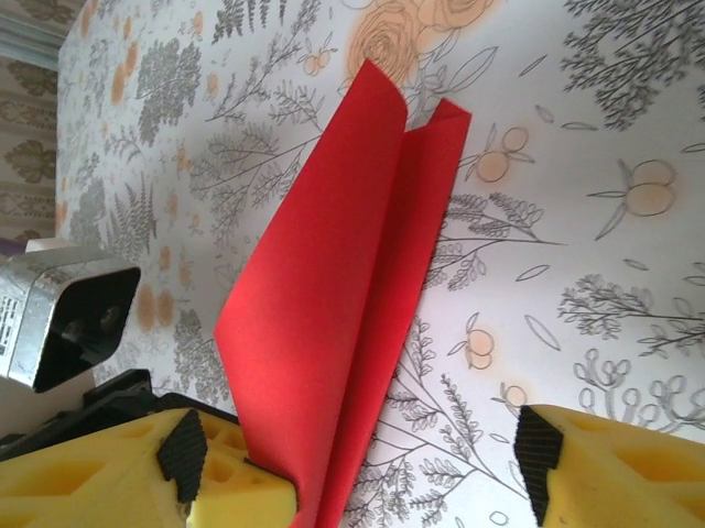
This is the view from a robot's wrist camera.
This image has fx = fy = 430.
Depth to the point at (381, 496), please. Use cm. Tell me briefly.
I'd say 17.6 centimeters.
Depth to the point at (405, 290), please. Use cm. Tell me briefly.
I'd say 16.5 centimeters.
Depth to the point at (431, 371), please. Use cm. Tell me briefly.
I'd say 16.1 centimeters.
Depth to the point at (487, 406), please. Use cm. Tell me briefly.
I'd say 14.5 centimeters.
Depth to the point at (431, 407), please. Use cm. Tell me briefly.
I'd say 16.1 centimeters.
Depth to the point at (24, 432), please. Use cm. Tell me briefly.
I'd say 16.5 centimeters.
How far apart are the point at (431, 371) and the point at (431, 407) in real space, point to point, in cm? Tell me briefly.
About 1.4 centimeters apart.
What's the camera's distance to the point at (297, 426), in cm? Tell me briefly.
Roughly 15.2 centimeters.
